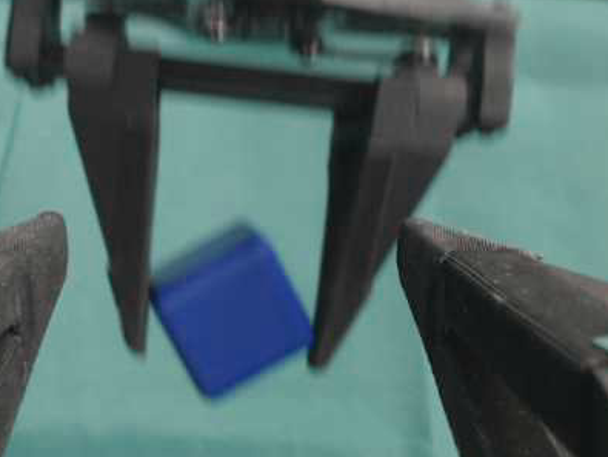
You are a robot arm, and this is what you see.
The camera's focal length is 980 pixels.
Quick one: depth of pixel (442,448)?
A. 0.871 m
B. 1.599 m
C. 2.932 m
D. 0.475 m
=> D.
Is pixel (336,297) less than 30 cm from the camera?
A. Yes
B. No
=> A.
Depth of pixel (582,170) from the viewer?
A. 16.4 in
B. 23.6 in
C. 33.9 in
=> B.
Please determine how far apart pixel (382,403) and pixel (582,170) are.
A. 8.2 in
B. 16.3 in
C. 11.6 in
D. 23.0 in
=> A.
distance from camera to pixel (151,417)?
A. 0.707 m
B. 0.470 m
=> B.
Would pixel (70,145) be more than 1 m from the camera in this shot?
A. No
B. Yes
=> A.
